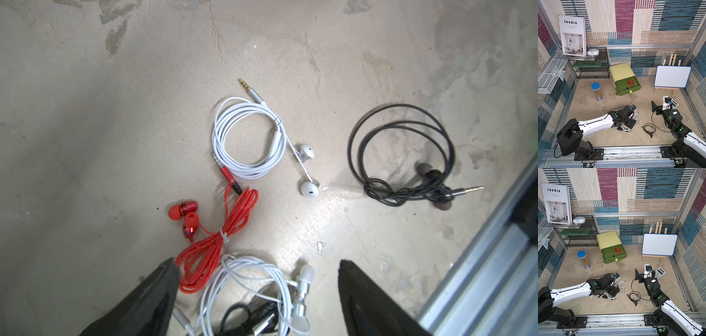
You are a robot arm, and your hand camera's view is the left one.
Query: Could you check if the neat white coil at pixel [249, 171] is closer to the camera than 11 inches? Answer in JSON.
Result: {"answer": true}
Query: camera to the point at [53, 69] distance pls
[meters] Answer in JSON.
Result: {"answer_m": 0.16}
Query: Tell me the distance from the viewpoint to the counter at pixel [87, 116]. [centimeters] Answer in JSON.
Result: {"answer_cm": 16}
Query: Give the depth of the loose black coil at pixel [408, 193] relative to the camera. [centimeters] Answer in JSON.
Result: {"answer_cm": 18}
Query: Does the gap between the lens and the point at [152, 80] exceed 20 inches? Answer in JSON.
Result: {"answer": false}
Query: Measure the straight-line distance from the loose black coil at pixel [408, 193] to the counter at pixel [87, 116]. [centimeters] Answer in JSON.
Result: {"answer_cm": 29}
